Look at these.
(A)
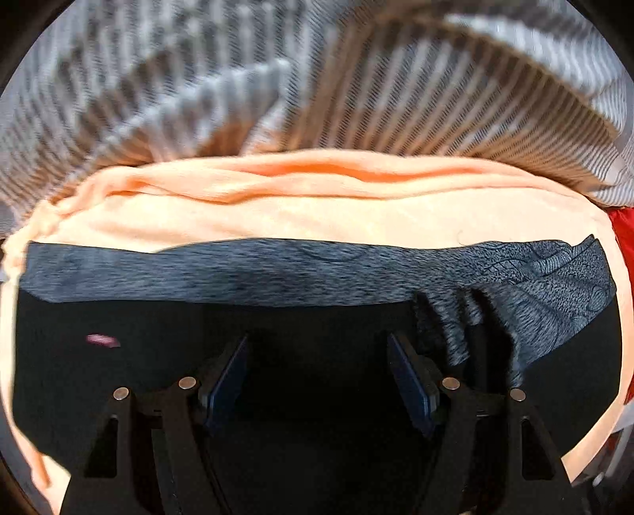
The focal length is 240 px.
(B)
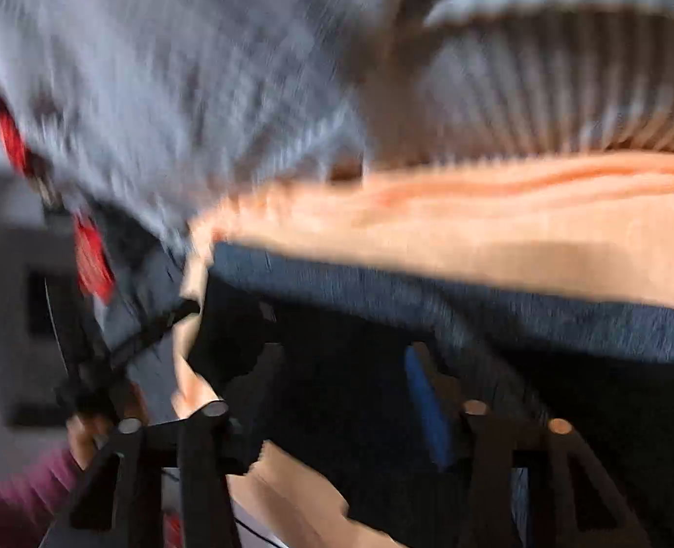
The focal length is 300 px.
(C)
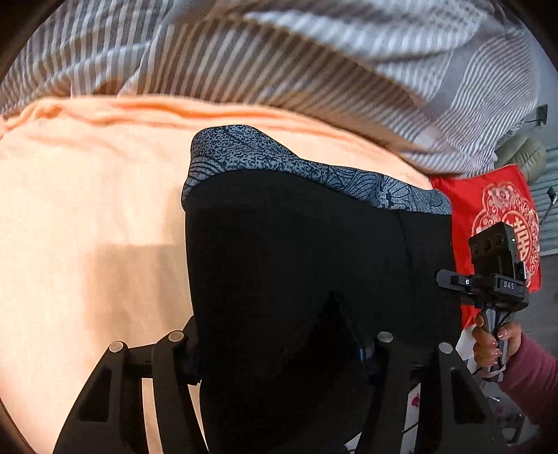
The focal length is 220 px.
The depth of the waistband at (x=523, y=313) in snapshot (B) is 153 mm.
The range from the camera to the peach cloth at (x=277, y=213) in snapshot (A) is 151 mm.
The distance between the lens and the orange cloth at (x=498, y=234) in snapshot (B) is 180 mm.
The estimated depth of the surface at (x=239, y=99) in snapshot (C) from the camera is 209 mm.
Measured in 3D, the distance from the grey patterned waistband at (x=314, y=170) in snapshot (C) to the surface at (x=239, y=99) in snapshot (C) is 166 mm.
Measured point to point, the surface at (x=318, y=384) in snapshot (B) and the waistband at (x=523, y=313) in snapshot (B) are 174 mm apart.
